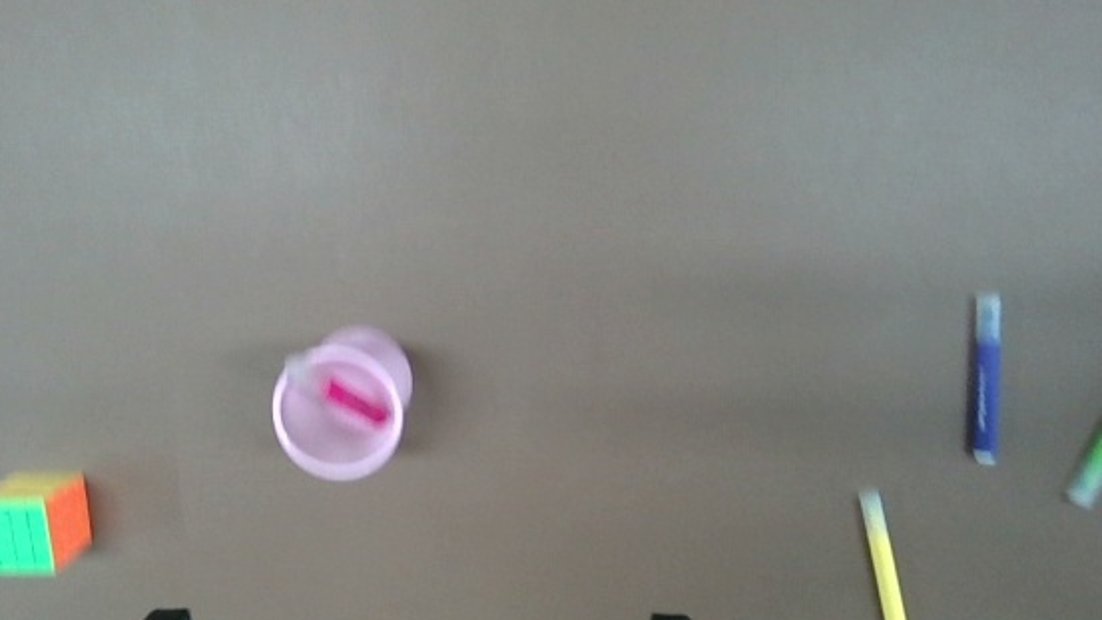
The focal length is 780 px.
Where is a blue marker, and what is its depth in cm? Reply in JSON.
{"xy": [985, 431], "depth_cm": 60.0}
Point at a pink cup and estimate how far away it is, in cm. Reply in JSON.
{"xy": [329, 441], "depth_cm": 58.2}
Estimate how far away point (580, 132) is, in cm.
57.4
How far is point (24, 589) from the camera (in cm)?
67.6
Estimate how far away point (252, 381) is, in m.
0.627
